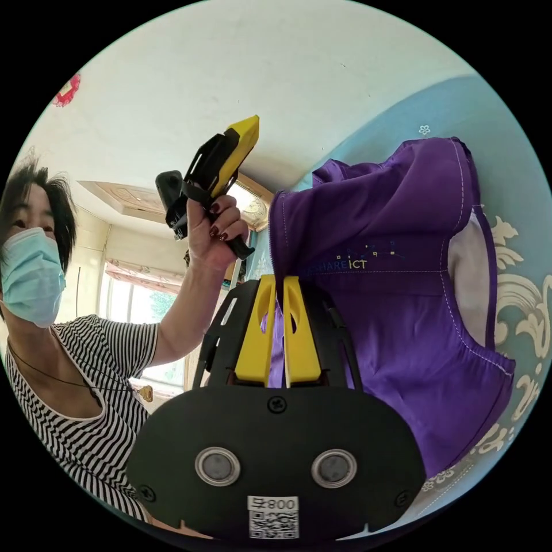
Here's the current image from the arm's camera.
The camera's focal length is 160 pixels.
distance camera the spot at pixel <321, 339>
0.074 meters

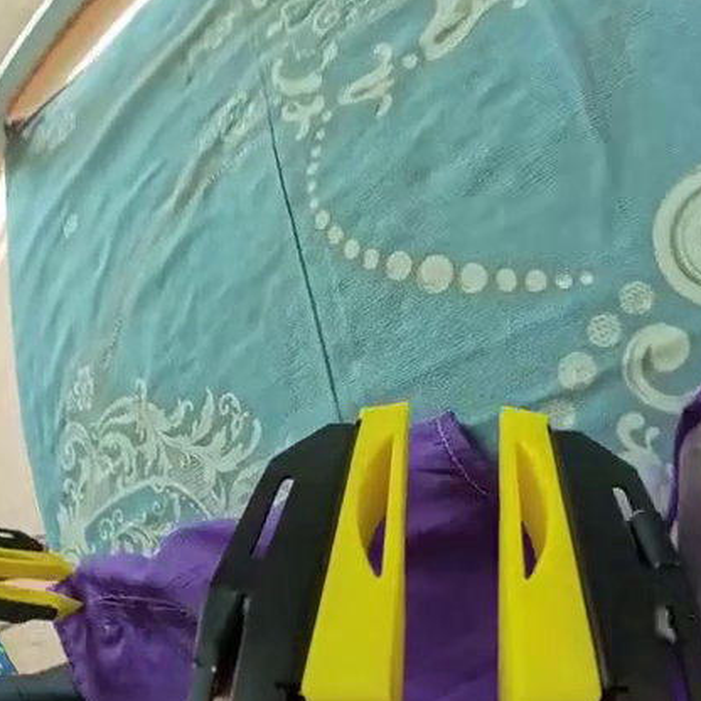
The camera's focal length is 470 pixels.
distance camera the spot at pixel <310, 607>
0.069 meters

